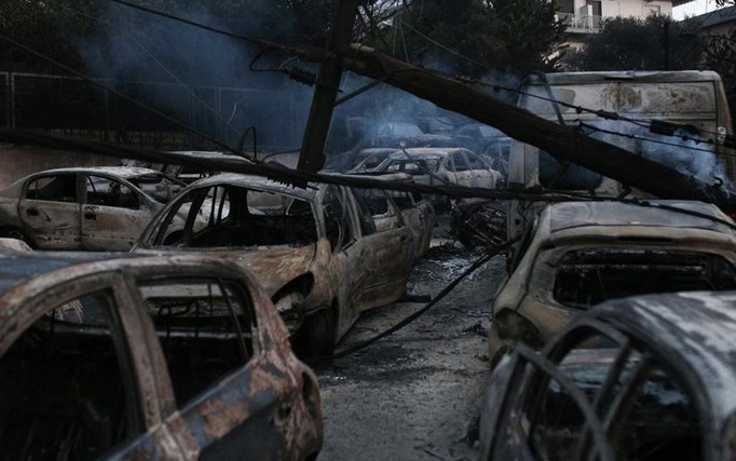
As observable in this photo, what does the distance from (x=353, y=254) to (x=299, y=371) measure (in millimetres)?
4505

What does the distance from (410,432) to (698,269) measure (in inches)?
87.1

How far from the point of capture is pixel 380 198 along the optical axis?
33.4 feet

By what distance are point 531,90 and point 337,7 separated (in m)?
4.12

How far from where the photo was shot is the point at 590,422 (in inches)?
87.7

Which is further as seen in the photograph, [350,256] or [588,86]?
[588,86]

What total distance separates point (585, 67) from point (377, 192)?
40367mm

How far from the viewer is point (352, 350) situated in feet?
22.8

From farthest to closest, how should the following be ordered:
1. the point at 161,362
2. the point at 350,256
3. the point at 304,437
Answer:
the point at 350,256 > the point at 304,437 > the point at 161,362

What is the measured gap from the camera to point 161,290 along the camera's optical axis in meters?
6.39

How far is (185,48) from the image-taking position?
23.4m

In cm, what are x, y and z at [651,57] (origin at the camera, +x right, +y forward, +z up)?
(1464, 4375, 892)

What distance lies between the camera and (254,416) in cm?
320

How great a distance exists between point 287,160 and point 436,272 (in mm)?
9905

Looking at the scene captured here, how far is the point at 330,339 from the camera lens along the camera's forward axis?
7.38 meters

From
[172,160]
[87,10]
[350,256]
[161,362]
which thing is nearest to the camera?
[161,362]

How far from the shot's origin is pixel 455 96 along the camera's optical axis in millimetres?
7582

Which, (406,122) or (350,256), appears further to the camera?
(406,122)

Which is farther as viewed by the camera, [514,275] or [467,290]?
[467,290]

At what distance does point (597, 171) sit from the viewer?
8.29 meters

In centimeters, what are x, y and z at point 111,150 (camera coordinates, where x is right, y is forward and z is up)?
(-114, 393, 36)

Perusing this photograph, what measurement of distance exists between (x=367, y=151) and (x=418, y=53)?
16.6 metres

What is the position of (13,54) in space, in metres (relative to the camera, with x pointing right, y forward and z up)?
(-8.70, 21.71, 4.33)
